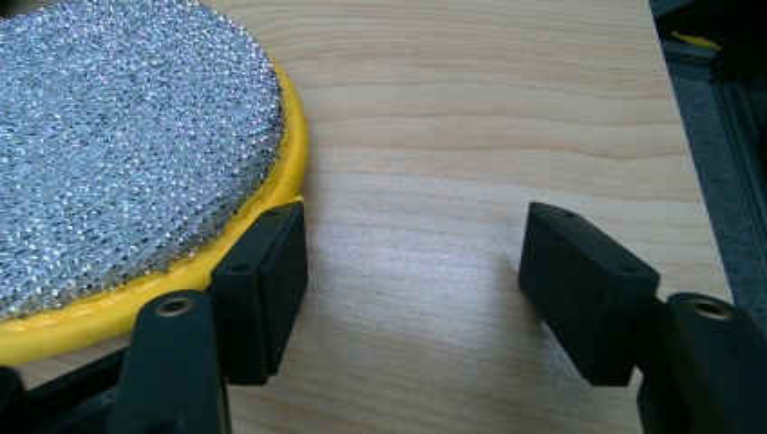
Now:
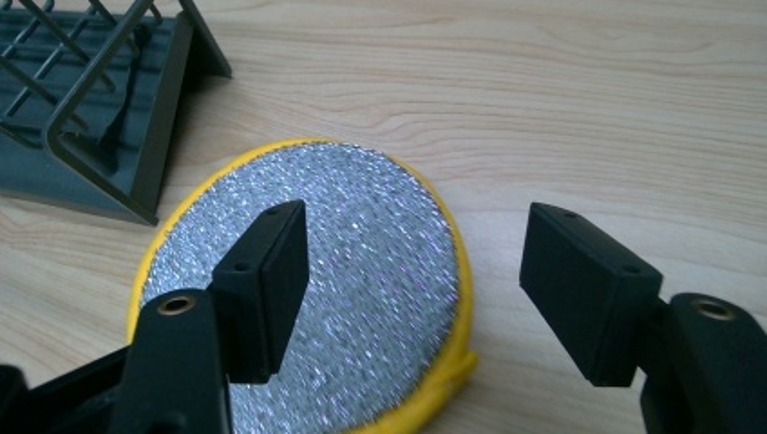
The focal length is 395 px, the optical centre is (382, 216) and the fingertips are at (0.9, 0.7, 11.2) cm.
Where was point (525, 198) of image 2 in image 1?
[377, 71]
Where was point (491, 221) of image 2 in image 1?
[337, 94]
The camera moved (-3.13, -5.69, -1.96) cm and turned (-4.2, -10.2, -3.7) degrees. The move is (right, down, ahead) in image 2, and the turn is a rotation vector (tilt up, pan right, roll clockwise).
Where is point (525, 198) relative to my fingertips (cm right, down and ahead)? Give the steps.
Same point in image 1: (377, 71)
Lens distortion: small
Corrected for the turn = (377, 71) rotated by (4.2, 10.2, 3.7) degrees = (460, 37)
Shift in y = 37 - 198 = -161 px
Pixels from centre = 37 - 216 = -179 px
Depth = (focal length * move down - pixels from centre * move ahead) / shift = (395 * (-5.69) - (-179) * (-1.96)) / (-161) = (-2247.55 - 350.84) / (-161) = -2598.39 / (-161) = 16.1 cm
Right of the camera = (x - centre x) * depth / focal length = (525 - 382) * 16.1 / 395 = 5.8 cm
Down from the camera = (y - centre y) * depth / focal length = (198 - 216) * 16.1 / 395 = -0.7 cm
Offset = (right, down, depth) - fingertips = (5.8, -0.7, 16.1) - (0.9, 0.7, 11.2) = (4.9, -1.4, 4.9) cm
Between the fingers? no
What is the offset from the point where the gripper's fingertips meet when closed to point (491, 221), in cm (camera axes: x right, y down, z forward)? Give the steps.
Same point in image 1: (337, 94)
Lens distortion: small
Corrected for the turn = (337, 94) rotated by (4.2, 10.2, 3.7) degrees = (416, 61)
Shift in y = 61 - 221 = -160 px
Pixels from centre = 61 - 216 = -155 px
Depth = (focal length * move down - pixels from centre * move ahead) / shift = (395 * (-5.69) - (-155) * (-1.96)) / (-160) = (-2247.55 - 303.8) / (-160) = -2551.35 / (-160) = 15.9 cm
Right of the camera = (x - centre x) * depth / focal length = (491 - 382) * 15.9 / 395 = 4.4 cm
Down from the camera = (y - centre y) * depth / focal length = (221 - 216) * 15.9 / 395 = 0.2 cm
Offset = (right, down, depth) - fingertips = (4.4, 0.2, 15.9) - (0.9, 0.7, 11.2) = (3.5, -0.5, 4.7) cm
Between the fingers? no
